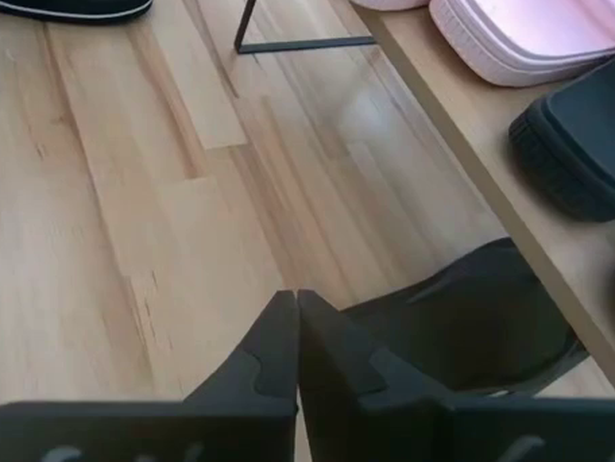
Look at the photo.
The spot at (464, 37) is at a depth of 268 mm.
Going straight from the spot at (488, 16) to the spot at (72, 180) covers 291 mm.
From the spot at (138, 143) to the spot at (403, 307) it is 243 mm.
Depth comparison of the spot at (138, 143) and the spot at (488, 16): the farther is the spot at (138, 143).
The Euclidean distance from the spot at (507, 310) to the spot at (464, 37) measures 212 mm.
